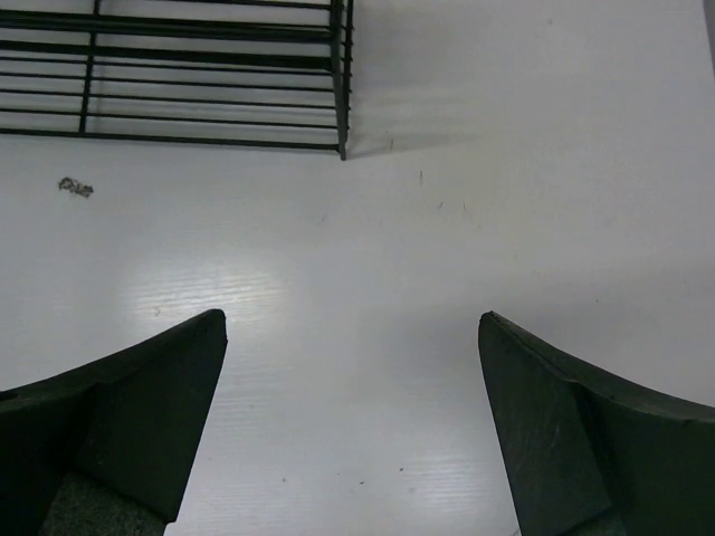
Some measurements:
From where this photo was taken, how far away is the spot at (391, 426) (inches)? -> Depth: 13.7 inches.
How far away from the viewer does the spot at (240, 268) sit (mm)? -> Maybe 355 millimeters.
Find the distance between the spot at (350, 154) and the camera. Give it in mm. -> Around 365 millimeters.
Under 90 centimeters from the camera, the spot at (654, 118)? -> yes
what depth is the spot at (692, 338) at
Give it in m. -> Somewhere near 0.362 meters.
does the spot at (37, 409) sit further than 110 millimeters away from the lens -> no
